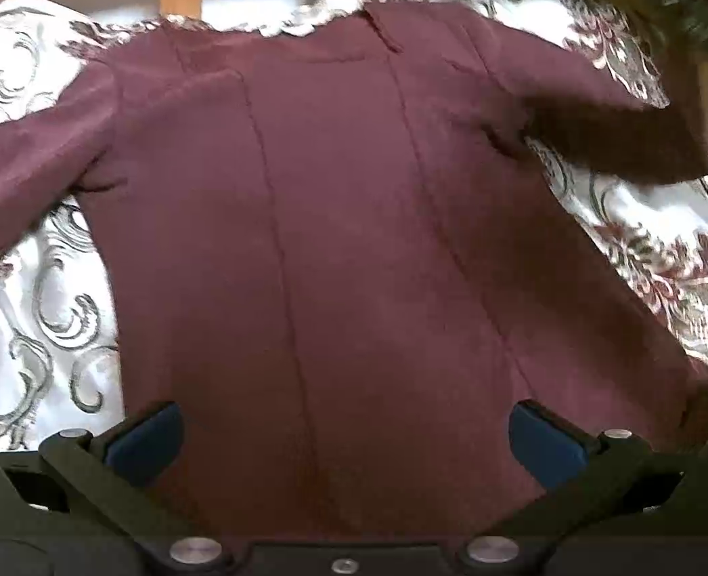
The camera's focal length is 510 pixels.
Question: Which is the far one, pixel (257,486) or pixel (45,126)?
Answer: Pixel (45,126)

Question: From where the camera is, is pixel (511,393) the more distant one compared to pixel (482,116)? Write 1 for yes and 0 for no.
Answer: 0

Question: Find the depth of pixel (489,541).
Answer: 61 mm

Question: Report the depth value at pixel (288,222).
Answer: 327 mm

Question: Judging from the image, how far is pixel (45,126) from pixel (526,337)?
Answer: 372 mm

